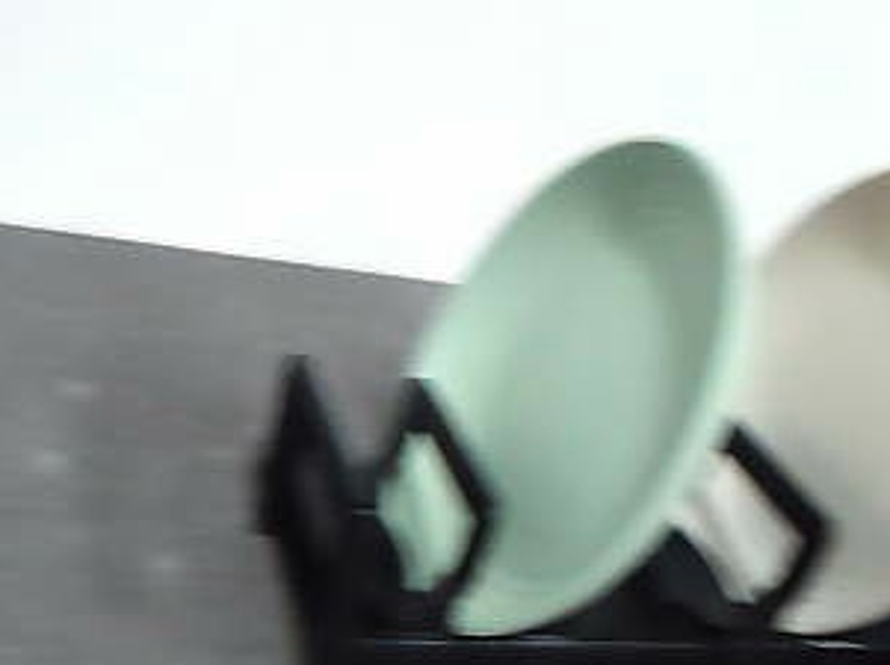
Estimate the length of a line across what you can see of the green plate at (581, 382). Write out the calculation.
Actual size: about 19.9 cm
Edge pixels: (446, 625), (690, 152)
Size in pixels = sqrt((690 - 446)^2 + (625 - 152)^2) = 532 px
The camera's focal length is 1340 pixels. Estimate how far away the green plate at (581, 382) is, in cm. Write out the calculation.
Distance = focal length * actual size / size in pixels = 1340 * 19.9 / 532 = 50.1 cm
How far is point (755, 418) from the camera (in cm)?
63.3
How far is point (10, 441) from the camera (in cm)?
57.4
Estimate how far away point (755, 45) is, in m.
0.859
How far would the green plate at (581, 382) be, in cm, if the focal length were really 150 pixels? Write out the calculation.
Distance = focal length * actual size / size in pixels = 150 * 19.9 / 532 = 5.6 cm
